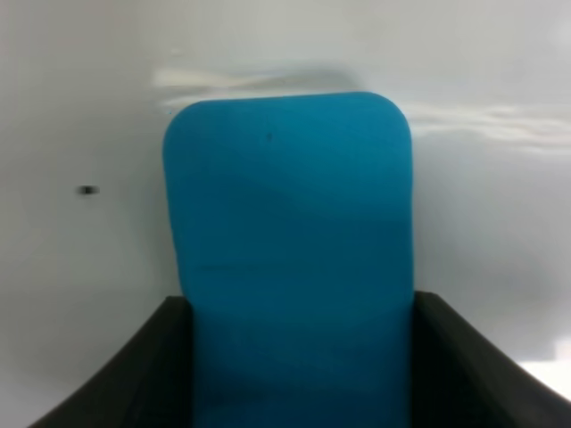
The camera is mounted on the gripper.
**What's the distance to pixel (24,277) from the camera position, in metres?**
Approx. 0.138 m

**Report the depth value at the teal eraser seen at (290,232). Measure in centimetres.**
Approx. 10.8 cm

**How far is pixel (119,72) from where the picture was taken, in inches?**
Approx. 5.2 in

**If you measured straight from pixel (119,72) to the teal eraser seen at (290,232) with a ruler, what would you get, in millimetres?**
Approx. 62 mm

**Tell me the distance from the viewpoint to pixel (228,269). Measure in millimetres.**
Approx. 109 mm

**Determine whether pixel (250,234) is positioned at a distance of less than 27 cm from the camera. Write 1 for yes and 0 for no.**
1

